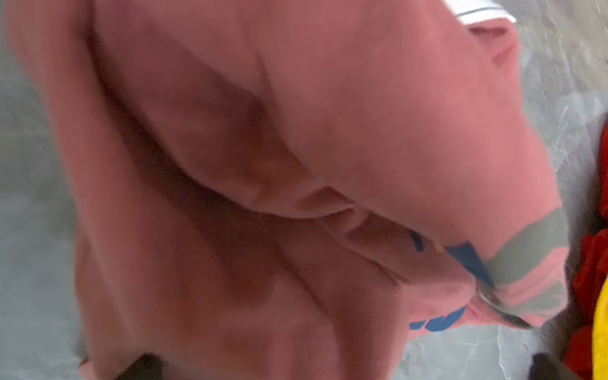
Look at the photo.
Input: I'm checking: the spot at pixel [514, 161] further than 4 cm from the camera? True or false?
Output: true
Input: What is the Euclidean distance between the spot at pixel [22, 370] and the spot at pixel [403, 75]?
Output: approx 16.1 cm
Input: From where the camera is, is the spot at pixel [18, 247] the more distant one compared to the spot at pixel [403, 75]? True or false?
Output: true
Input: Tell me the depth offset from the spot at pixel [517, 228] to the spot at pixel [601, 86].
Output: Something like 25.3 cm.
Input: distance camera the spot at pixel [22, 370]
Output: It's about 14.6 cm away.
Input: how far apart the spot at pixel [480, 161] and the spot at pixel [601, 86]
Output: Estimated: 38.3 cm.
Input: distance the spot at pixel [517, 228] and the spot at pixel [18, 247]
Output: It comes to 16.6 cm.
